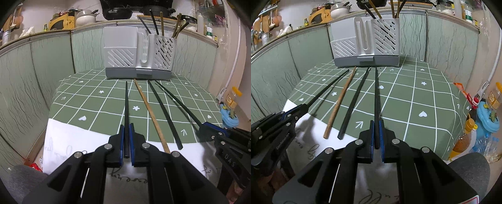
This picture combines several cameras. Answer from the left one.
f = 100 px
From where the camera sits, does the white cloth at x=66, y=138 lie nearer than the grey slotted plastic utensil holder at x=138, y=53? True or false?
True
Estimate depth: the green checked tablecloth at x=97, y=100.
21.8 centimeters
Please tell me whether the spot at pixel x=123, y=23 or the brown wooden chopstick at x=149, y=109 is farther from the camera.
The spot at pixel x=123, y=23
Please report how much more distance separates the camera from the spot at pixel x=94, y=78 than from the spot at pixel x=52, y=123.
16.9 centimeters
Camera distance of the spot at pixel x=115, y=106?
20.2 centimeters
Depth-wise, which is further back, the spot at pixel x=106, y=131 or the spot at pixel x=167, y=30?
The spot at pixel x=167, y=30
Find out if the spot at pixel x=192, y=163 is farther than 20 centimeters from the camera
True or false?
False
